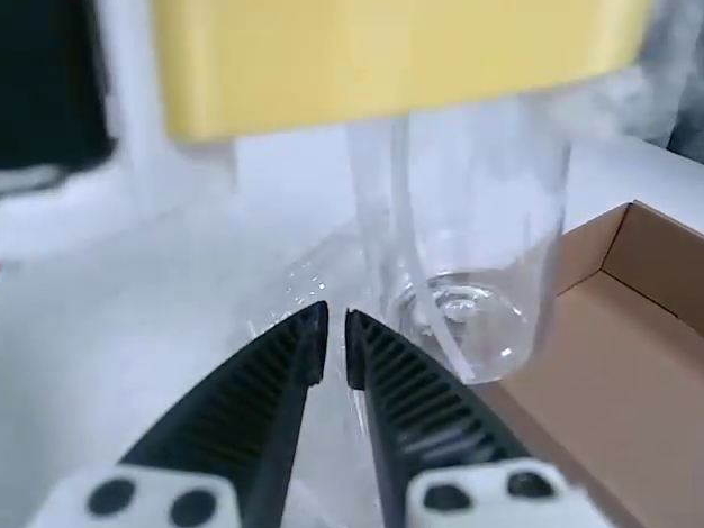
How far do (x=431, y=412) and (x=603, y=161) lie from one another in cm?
48.7

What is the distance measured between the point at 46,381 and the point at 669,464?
1.050 feet

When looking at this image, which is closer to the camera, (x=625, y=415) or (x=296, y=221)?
(x=625, y=415)

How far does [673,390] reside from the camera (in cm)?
27.2

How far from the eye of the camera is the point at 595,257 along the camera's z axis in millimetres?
325

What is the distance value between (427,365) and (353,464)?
0.150m

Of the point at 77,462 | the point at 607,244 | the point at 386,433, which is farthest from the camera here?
the point at 607,244

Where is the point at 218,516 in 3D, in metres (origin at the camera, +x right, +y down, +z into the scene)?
(-0.019, 0.035, 0.072)

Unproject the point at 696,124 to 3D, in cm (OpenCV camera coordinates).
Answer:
(31.7, -12.9, 45.9)

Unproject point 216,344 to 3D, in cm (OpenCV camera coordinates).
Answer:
(-8.0, 4.7, 30.1)

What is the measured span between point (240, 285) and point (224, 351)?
58 mm

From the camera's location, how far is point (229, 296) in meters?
0.335

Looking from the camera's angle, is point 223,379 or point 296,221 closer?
point 223,379

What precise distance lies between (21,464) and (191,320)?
0.111m

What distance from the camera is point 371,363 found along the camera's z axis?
0.114 m

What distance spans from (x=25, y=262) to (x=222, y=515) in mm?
355

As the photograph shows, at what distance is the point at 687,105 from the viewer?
18.09 inches

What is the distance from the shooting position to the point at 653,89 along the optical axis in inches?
18.66

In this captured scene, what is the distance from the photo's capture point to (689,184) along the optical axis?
0.455 m

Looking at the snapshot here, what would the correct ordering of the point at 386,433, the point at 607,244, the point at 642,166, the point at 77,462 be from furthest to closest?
1. the point at 642,166
2. the point at 607,244
3. the point at 77,462
4. the point at 386,433

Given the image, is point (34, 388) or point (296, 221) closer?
point (34, 388)

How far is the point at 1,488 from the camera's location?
0.755 feet

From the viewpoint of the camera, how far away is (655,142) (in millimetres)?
500
